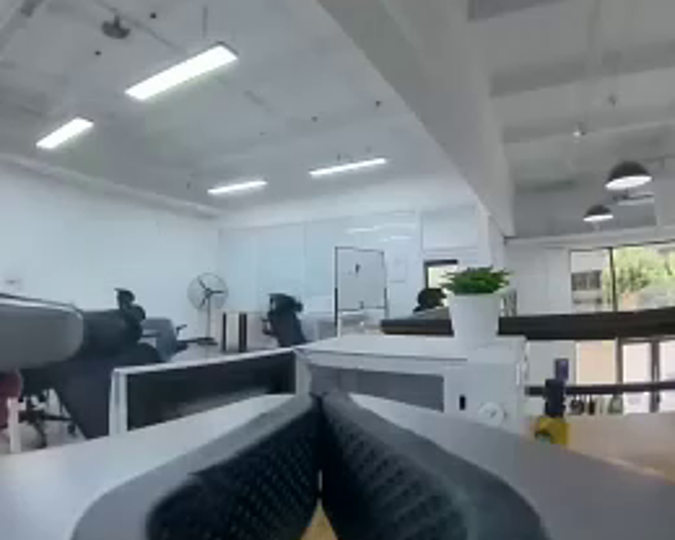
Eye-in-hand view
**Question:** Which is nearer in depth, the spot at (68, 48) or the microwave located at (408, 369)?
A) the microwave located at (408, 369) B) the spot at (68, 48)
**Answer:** A)

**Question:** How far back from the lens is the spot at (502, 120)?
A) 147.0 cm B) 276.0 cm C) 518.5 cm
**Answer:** C)

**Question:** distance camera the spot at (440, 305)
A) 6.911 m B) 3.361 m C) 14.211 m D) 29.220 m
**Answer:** B)

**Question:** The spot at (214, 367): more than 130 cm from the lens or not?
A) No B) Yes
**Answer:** A)

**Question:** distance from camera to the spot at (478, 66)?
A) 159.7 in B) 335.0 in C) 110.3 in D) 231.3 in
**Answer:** A)

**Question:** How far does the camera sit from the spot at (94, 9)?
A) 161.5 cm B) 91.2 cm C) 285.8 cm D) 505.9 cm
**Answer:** C)

